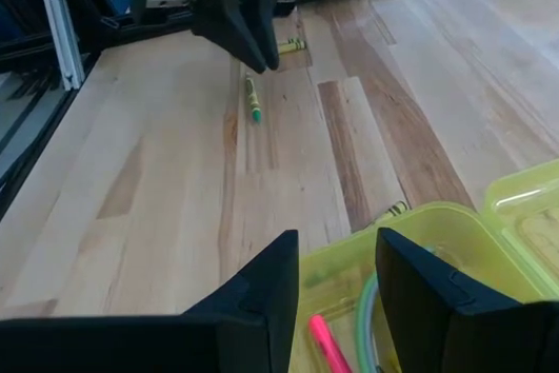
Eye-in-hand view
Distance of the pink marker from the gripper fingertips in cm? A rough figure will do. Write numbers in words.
eleven centimetres
